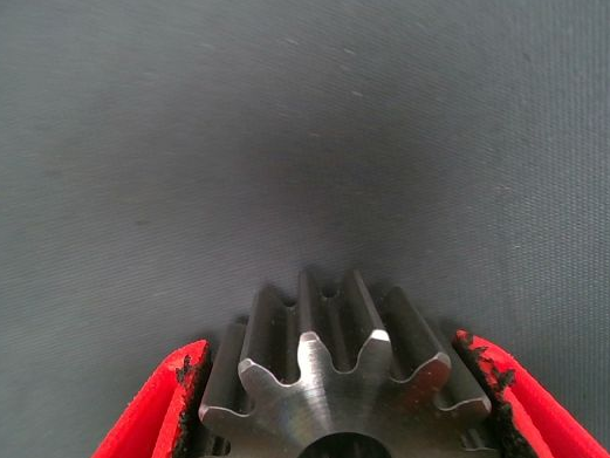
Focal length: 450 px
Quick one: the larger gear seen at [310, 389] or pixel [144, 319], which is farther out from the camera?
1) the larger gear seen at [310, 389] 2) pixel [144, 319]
2
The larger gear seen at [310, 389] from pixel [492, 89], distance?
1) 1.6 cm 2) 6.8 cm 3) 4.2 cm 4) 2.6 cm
2
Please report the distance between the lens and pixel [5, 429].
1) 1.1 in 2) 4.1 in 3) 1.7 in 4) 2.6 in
2
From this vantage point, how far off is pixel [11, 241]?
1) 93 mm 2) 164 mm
1
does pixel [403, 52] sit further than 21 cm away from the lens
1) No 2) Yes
1
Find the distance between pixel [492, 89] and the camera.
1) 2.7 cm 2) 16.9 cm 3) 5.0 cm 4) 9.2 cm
4
